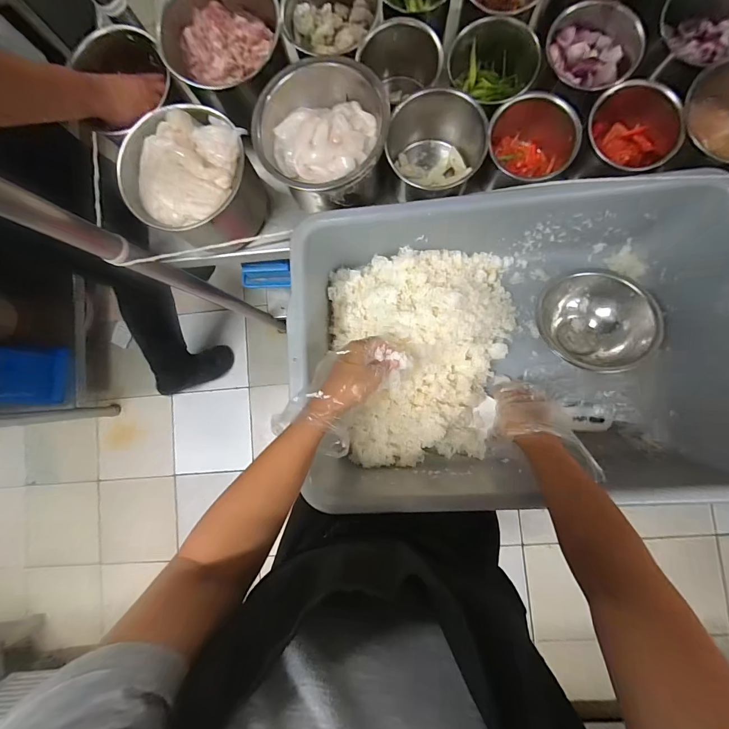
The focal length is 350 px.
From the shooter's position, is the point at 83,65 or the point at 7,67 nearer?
the point at 7,67

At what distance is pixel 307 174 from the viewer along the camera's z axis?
1.532 feet

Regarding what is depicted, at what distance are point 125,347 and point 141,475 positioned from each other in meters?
0.525

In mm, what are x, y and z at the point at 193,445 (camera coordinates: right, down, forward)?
(-654, 311, 1360)

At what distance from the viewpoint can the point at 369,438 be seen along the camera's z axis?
600mm

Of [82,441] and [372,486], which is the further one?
[82,441]

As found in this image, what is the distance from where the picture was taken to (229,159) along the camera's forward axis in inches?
18.69

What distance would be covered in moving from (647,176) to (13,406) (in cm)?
159.3

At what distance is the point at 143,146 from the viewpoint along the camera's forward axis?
0.479 meters

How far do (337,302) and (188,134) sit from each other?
1.007 feet

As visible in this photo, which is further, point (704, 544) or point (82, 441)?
point (82, 441)

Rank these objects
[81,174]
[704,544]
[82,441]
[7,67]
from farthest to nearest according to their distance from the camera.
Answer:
[82,441] > [704,544] > [81,174] > [7,67]

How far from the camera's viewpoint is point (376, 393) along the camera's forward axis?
573mm

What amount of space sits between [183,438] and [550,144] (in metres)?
1.402

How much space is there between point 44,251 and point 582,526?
59.26 inches

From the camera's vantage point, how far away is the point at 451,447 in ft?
2.010

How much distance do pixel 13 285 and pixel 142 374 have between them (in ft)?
1.661

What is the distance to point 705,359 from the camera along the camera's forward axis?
510 mm

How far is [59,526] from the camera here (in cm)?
139.5

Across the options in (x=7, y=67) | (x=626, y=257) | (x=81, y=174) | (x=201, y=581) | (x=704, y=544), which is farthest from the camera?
(x=704, y=544)

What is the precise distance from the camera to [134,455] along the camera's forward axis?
4.717 feet

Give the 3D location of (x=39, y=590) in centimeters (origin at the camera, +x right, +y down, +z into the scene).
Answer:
(-122.4, 85.2, 133.7)

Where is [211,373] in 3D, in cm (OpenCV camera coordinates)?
(-56.3, 3.2, 130.7)
